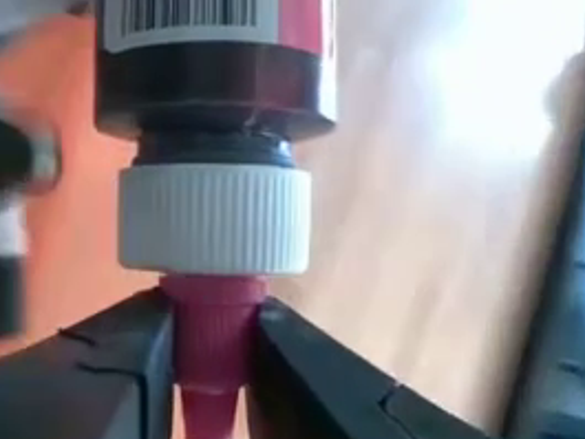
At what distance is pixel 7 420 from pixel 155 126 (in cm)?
4.8

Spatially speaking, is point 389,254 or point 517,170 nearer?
point 389,254

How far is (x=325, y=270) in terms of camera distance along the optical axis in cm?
33.8

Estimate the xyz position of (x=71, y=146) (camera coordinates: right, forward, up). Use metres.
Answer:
(-0.069, 0.218, 0.023)

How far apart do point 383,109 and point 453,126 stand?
0.259ft

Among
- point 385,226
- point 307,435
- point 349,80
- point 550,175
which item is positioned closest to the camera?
point 307,435

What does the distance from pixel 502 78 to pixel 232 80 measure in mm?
427

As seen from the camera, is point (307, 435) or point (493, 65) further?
point (493, 65)

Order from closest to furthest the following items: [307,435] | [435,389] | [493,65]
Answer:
1. [307,435]
2. [435,389]
3. [493,65]

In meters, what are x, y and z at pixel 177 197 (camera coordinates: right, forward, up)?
(-0.015, 0.092, 0.003)

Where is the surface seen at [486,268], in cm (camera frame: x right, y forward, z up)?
(11.8, 48.3, -3.0)

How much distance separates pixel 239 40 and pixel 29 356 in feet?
0.15

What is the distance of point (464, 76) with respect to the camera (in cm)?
44.4

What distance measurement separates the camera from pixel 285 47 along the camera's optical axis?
0.300 feet

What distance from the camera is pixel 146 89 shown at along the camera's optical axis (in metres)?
0.09

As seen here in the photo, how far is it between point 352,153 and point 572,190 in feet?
1.01

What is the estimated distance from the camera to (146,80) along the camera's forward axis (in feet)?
0.29

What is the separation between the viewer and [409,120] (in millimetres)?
394

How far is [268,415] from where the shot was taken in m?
0.09

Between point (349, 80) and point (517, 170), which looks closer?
point (349, 80)

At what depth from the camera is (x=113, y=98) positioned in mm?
91

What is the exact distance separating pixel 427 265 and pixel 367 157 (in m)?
0.09

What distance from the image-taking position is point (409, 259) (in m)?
0.40
